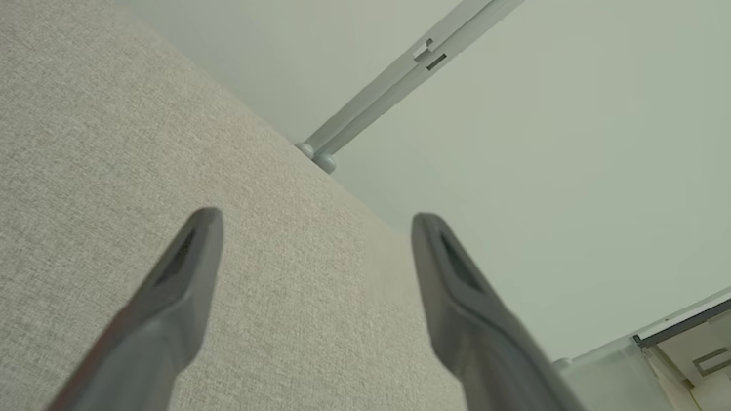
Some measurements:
Question: Guess how far the point at (516, 289) is from the lens. Measure in meters.
Answer: About 1.118 m

Question: Which has more distance from the camera: the point at (487, 297) or the point at (185, 194)?
Answer: The point at (185, 194)

Question: The point at (332, 249) to the point at (103, 304), how far? Measure in meters.
Answer: About 0.204 m

Question: The point at (487, 297) from the point at (516, 289), distance? Measure in meters.
Answer: About 1.096 m

Question: Is it the point at (103, 304) or the point at (442, 298) that's closer to the camera?
Answer: The point at (442, 298)

Question: Is the point at (332, 249) at a shallower depth than the point at (477, 330)?
Answer: No

Question: Give an estimate of the distance between the point at (185, 194) and the point at (477, 330). Measure in meters.
Answer: About 0.234 m

